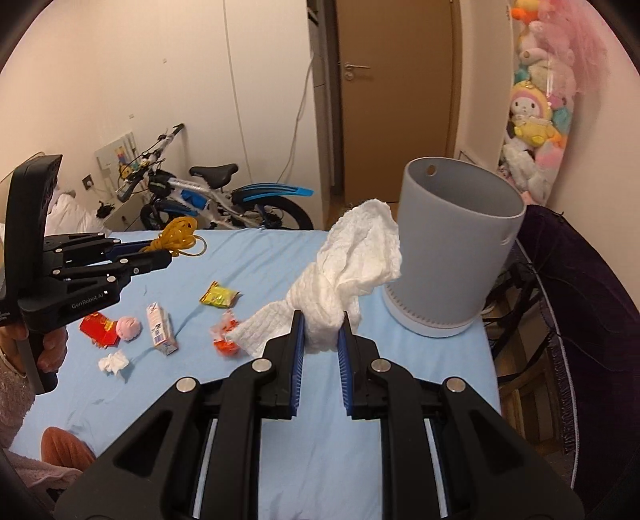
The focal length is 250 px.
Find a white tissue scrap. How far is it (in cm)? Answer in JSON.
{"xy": [359, 257], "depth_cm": 14.2}
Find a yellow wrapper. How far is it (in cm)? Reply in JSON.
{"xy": [221, 297], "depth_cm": 53.5}
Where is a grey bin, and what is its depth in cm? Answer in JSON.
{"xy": [461, 217], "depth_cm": 27.9}
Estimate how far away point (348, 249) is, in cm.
14.4
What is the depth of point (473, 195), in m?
0.431
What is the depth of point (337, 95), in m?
1.347
